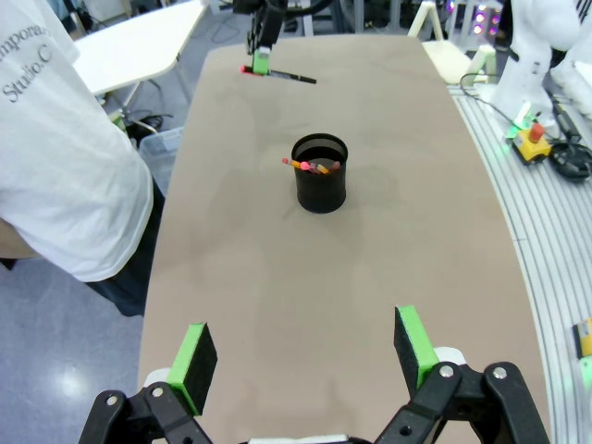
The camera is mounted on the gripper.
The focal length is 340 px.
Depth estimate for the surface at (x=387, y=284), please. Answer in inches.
18.6 inches

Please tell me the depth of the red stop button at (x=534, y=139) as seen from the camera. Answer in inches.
26.3 inches

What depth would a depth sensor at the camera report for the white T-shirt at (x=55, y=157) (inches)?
17.3 inches

